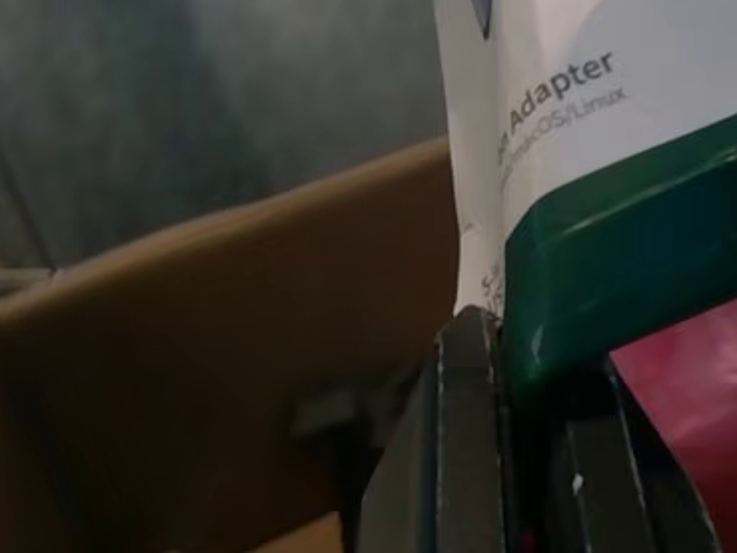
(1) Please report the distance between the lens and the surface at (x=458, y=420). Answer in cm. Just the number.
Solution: 7.7
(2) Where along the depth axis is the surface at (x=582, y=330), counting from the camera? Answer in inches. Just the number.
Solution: 3.0
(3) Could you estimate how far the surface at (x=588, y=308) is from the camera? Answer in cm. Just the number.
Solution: 7.5
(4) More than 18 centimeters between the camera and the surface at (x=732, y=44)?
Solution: No
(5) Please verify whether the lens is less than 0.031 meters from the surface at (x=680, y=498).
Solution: No
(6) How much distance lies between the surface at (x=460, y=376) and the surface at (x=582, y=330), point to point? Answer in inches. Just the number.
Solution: 0.5
